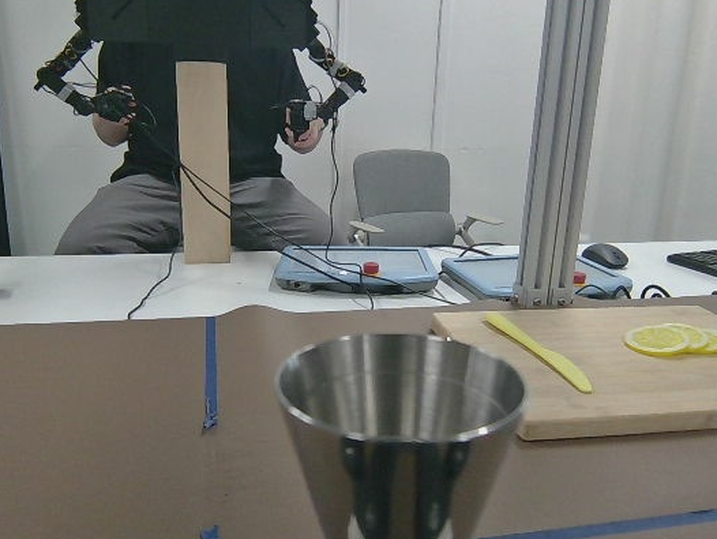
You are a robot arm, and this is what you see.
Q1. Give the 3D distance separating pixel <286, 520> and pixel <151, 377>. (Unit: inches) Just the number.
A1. 9.2

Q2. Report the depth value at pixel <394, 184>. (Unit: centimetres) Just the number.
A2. 250.0

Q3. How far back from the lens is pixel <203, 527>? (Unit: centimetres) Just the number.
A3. 37.5

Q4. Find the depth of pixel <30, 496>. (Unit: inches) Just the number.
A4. 15.6

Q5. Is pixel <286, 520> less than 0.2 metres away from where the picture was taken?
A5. No

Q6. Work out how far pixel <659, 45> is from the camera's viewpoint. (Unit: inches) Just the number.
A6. 100.1

